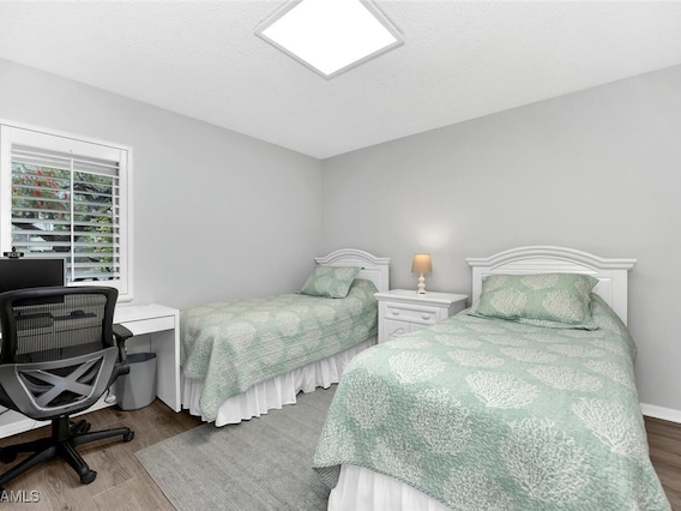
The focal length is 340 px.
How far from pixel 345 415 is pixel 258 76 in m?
2.31

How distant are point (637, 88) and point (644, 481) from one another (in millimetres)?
2715

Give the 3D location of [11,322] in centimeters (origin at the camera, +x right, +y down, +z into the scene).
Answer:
(-152, 31, 157)

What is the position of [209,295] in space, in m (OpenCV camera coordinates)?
(-1.28, 0.39, 3.30)

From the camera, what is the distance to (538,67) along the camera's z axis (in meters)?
2.34

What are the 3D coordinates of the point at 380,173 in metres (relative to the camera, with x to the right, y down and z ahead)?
(0.46, -0.95, 3.91)

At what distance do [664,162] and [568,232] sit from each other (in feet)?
2.39

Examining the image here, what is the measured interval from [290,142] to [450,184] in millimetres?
1826

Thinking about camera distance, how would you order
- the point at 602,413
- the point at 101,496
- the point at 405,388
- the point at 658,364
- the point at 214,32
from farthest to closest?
the point at 658,364
the point at 214,32
the point at 101,496
the point at 405,388
the point at 602,413

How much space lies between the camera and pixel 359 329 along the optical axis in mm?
3287

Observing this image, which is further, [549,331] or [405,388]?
[549,331]

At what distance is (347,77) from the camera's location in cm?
248

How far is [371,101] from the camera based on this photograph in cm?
286

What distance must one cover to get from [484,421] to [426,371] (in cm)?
30

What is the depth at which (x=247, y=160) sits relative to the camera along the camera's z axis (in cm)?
365

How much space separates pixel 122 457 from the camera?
77.8 inches

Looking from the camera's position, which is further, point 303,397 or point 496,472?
point 303,397

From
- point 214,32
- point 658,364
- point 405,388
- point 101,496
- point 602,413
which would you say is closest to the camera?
point 602,413

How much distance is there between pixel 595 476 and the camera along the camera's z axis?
959 mm

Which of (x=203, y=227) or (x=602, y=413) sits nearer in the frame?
(x=602, y=413)

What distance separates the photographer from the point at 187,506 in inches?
63.2

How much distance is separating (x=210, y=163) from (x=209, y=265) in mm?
1000

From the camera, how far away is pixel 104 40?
206cm
